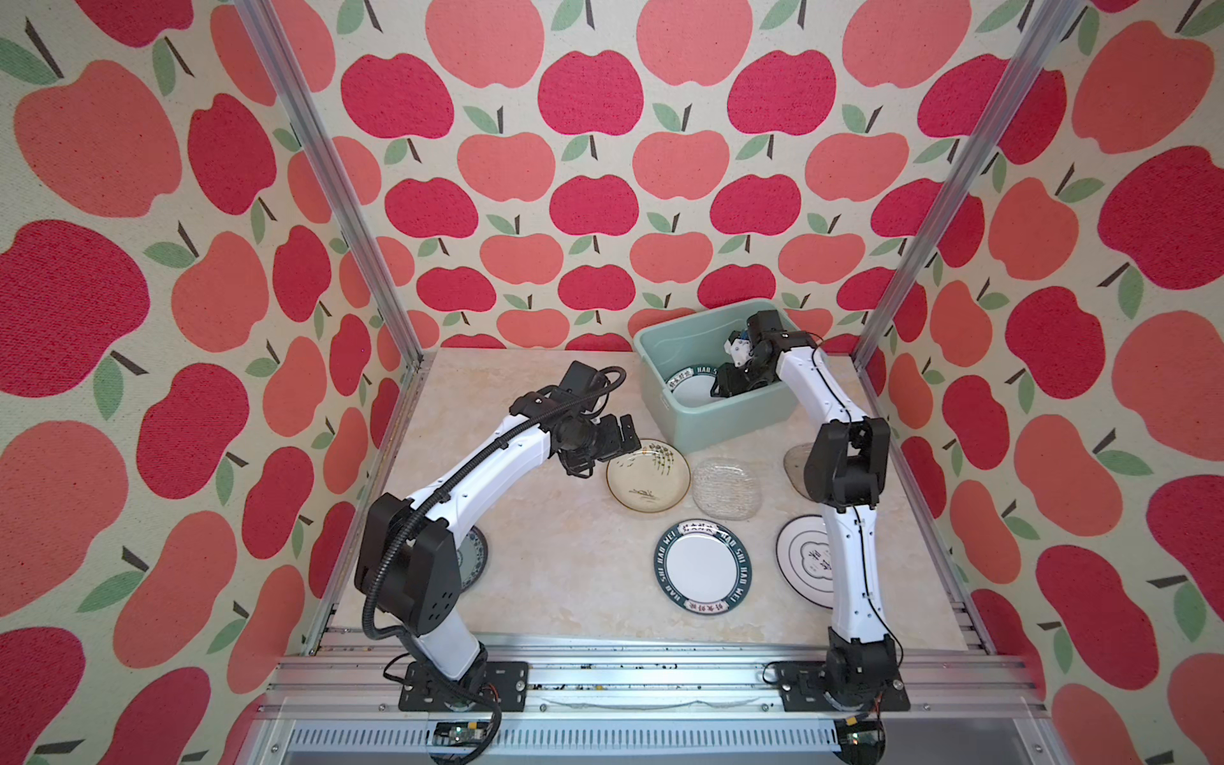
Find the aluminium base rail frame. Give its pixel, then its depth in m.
(584, 709), 0.736 m
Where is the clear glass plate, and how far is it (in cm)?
(728, 489), 98.8 cm
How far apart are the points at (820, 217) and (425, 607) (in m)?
1.011
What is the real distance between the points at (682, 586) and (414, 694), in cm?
47.5
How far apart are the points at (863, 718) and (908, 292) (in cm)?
87.5
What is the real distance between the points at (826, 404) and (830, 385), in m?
0.045
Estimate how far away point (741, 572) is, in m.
0.867
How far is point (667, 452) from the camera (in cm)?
102.6
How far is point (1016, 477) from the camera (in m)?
0.786
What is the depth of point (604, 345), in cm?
125.3
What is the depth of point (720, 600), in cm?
83.5
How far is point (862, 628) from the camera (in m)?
0.658
